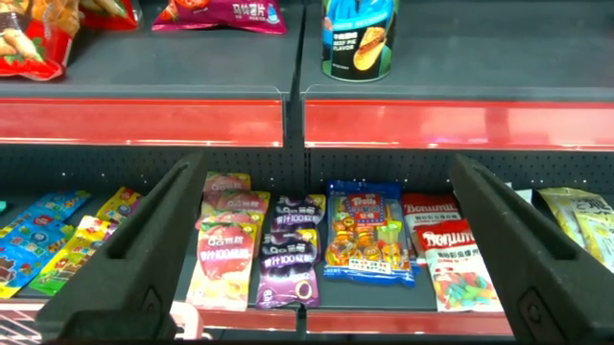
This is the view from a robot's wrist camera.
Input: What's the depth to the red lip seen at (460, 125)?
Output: About 25.1 cm.
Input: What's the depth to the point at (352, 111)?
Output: About 25.1 cm.
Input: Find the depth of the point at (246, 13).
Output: About 36.4 cm.
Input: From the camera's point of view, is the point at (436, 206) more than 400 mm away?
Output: Yes.
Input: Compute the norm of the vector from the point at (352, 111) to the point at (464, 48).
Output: About 16.9 cm.
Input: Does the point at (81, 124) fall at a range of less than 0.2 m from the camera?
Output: No.
